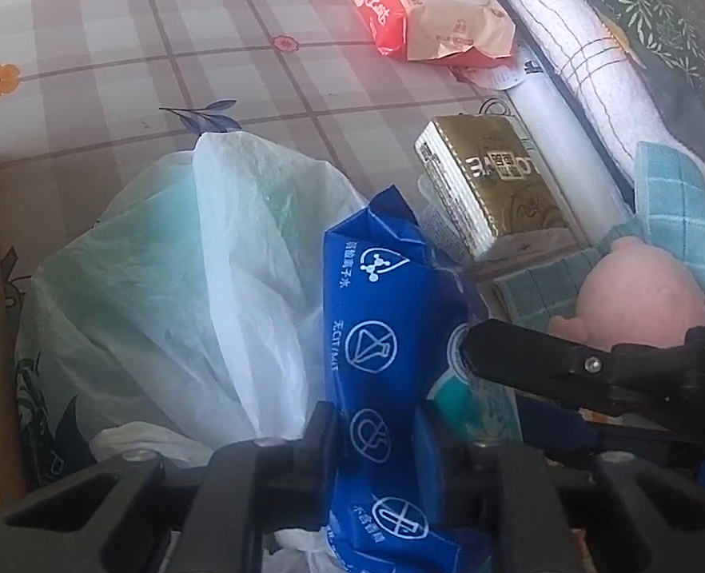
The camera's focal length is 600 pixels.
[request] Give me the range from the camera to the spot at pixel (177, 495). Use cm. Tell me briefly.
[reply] About 9.0cm from the camera.
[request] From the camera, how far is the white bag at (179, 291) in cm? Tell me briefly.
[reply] The white bag at (179, 291) sits about 19.3cm away.
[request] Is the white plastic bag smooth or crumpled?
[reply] The white plastic bag is crumpled.
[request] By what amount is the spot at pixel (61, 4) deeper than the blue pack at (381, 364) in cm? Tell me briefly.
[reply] Just about 22.3cm.
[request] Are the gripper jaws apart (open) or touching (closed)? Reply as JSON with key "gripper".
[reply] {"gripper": "open"}
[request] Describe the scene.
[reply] A black gripper is positioned around a blue plastic pack with white symbols, next to a translucent white bag. Behind them on a checked tablecloth are a gold pack and a red and cream pack. A rounded pink object, a teal checked cloth and a white towel are on the right.
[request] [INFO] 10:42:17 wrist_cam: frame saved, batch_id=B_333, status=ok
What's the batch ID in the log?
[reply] B_333
